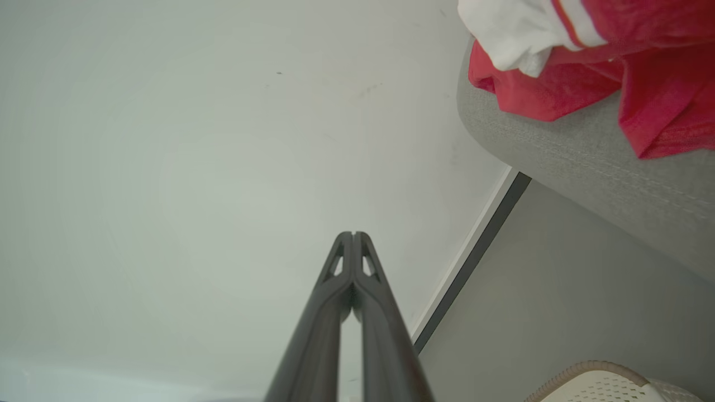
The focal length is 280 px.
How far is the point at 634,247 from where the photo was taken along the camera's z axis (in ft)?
1.326

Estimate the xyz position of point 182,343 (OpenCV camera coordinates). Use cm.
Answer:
(-50.6, 35.4, 78.5)

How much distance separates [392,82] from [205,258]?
1.904ft

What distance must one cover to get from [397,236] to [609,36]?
564mm

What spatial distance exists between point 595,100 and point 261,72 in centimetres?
49.7

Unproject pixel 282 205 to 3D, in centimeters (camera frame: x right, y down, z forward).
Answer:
(-16.1, -4.0, 61.0)

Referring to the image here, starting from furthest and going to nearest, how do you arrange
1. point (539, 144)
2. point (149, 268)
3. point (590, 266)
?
1. point (149, 268)
2. point (590, 266)
3. point (539, 144)

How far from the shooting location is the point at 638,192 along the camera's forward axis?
15.6 centimetres

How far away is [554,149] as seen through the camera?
22.1cm

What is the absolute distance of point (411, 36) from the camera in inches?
18.85

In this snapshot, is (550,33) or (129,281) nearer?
(550,33)

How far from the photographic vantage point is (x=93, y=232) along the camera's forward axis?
60.6 centimetres

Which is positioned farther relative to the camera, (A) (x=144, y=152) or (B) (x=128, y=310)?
(B) (x=128, y=310)

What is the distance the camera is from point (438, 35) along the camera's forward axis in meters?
0.480

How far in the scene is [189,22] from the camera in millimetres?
446

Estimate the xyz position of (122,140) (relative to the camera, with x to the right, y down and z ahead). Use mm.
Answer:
(-460, -165, 524)

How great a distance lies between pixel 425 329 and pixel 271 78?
0.767m

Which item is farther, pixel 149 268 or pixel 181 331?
pixel 181 331

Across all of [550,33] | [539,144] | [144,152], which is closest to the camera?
[550,33]

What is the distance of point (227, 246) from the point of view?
647 millimetres

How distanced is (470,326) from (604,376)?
1.458ft

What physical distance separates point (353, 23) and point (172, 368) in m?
1.054

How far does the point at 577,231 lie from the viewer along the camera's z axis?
0.503m
